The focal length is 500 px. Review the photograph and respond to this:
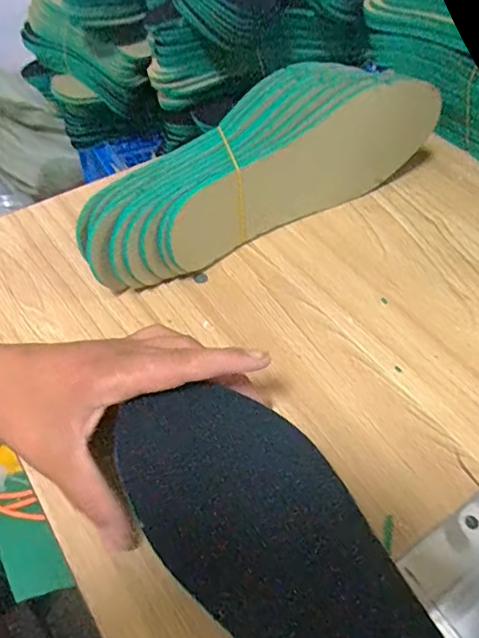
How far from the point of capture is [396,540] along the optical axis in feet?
0.862

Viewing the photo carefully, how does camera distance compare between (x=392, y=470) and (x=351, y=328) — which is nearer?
(x=392, y=470)

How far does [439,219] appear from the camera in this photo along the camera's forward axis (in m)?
0.424

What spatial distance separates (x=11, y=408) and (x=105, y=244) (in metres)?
0.128

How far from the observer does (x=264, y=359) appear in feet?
0.840

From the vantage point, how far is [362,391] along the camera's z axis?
0.317 m

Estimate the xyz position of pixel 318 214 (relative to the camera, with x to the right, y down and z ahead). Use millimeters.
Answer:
(66, -87, 417)

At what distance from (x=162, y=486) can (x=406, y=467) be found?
14.0 centimetres

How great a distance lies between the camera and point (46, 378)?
0.250 metres

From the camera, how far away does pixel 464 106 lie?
43.7cm

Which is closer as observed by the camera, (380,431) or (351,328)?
(380,431)

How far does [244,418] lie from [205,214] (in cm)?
15.2

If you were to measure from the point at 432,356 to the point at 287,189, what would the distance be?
0.165 metres

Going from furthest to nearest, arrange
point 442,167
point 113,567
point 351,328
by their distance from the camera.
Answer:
point 442,167
point 351,328
point 113,567

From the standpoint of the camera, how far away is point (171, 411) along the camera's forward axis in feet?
0.847

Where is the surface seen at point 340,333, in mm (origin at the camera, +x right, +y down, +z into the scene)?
(70, 10, 348)

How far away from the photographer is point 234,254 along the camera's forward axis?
15.25 inches

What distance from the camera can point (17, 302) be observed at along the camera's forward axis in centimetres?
35.6

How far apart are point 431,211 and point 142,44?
470 mm

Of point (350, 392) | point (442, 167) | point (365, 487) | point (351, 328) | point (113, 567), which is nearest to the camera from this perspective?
point (113, 567)

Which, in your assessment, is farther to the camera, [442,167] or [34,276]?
[442,167]

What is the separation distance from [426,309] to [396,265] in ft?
0.146

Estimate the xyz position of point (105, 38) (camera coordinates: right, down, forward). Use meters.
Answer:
(-0.177, -0.370, 0.660)
